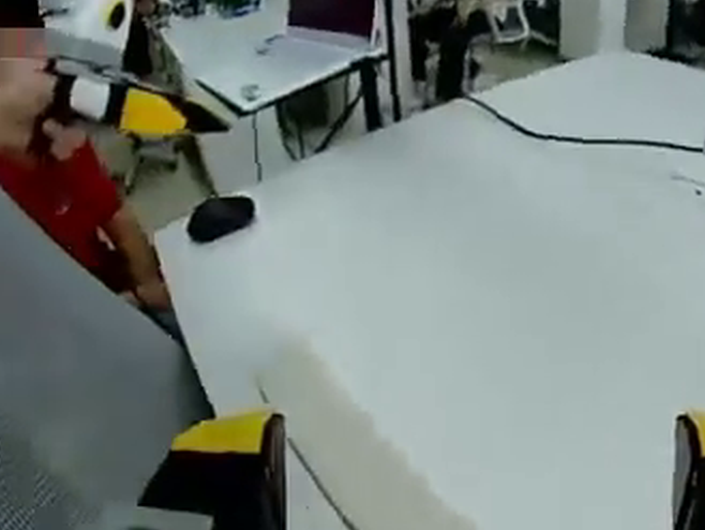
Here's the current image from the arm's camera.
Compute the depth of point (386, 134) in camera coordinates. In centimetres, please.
76.2 centimetres
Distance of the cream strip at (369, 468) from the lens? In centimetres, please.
31.6 centimetres
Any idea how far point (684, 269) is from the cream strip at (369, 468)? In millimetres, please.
362 millimetres
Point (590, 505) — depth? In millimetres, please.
244 millimetres
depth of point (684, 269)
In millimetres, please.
374 millimetres
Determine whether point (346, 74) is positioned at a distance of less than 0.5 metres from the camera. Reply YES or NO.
NO
